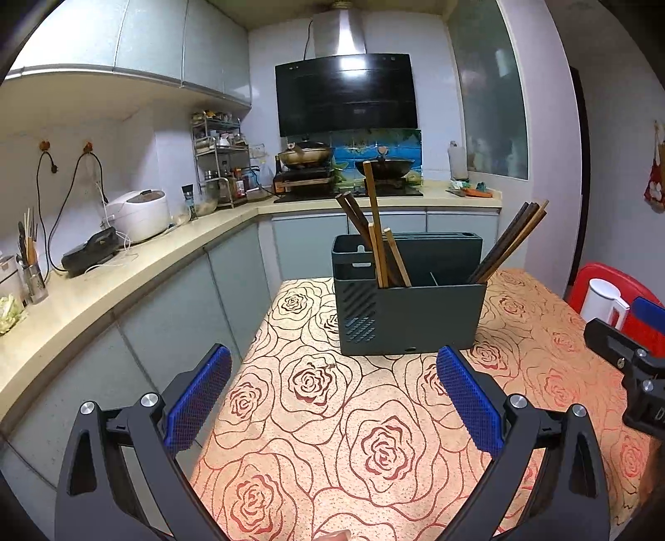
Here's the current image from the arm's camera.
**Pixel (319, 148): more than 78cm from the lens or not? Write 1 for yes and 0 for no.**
1

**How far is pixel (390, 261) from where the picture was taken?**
about 29.9cm

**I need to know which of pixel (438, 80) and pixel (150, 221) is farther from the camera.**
pixel (438, 80)

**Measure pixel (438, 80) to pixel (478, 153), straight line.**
about 59.3cm

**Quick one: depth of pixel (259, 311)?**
about 123.5cm

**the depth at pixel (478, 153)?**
about 119.2cm

